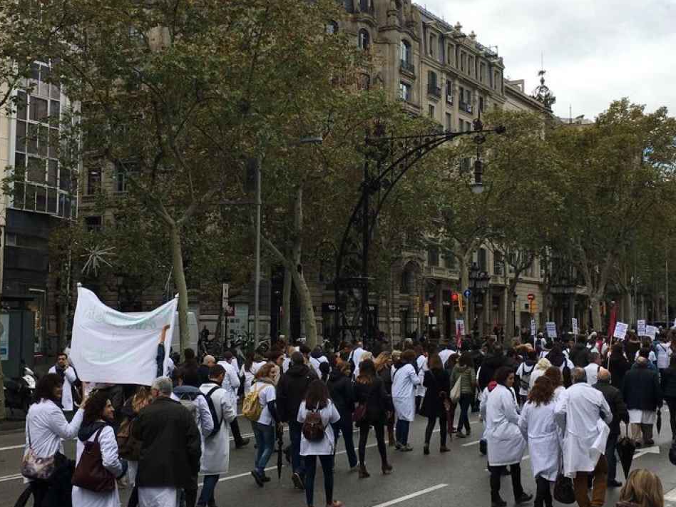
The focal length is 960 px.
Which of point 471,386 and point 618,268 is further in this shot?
point 618,268

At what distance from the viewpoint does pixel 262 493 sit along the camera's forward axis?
1239cm

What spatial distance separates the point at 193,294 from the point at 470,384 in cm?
4130

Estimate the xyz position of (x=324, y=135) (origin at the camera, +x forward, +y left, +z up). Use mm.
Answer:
(35809, 491, 4394)

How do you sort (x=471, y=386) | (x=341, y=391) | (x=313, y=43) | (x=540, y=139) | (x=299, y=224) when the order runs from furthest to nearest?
1. (x=540, y=139)
2. (x=299, y=224)
3. (x=313, y=43)
4. (x=471, y=386)
5. (x=341, y=391)

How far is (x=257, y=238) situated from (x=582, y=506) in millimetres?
20355

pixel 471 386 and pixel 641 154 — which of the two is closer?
pixel 471 386

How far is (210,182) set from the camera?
116 ft

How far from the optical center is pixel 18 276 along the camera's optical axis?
144 feet

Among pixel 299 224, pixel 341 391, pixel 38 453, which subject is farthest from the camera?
pixel 299 224

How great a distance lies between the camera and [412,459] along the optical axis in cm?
1529

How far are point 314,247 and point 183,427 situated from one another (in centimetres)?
3512

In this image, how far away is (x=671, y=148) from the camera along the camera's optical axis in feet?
171

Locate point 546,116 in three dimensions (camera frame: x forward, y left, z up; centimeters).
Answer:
(7098, -1543, 1014)

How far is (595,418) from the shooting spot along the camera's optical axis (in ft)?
34.2

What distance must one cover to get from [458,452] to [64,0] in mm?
12918

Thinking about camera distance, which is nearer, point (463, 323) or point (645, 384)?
point (645, 384)

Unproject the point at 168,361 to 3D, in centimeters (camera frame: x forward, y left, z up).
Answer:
(1427, 251, -160)

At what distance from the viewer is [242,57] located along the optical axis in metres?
24.0

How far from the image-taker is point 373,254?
43883 mm

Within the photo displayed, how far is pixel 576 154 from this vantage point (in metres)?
51.8

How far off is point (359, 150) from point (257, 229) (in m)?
10.3

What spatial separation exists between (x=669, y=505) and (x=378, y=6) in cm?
5794
